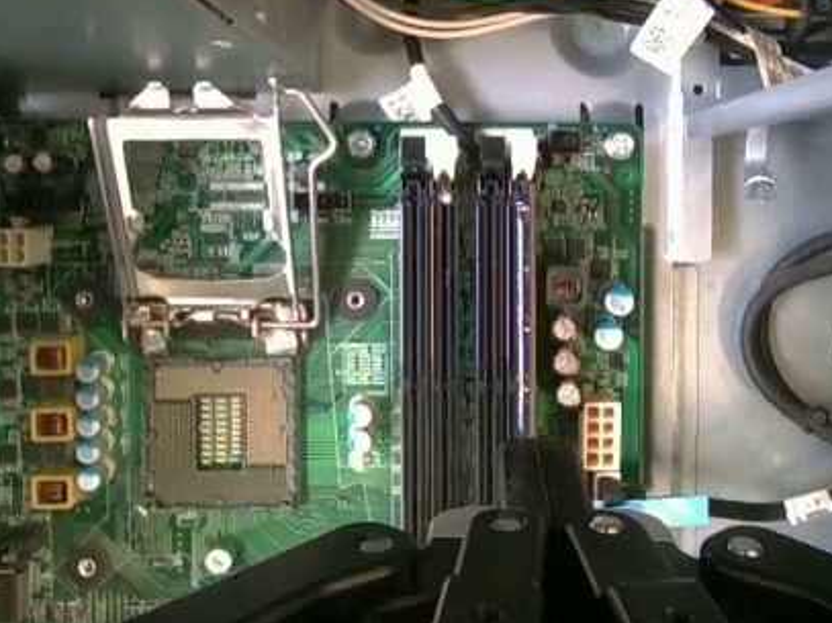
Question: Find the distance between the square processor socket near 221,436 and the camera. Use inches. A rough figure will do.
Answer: 9 inches.

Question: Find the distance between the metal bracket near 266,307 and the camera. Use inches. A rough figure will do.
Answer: 9 inches.

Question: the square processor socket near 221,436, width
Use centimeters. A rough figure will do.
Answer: 4 centimeters.

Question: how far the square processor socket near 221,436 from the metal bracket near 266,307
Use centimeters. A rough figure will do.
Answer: 4 centimeters.

